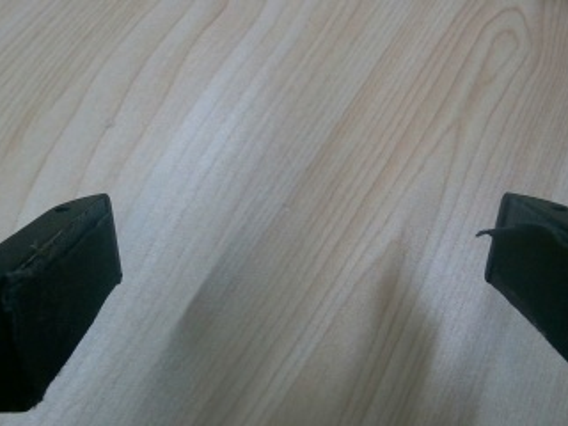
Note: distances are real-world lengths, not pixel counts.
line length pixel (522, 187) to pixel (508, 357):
6 cm
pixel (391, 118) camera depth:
14 cm
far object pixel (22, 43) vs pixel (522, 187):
pixel (22, 43)
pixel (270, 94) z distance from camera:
15 cm
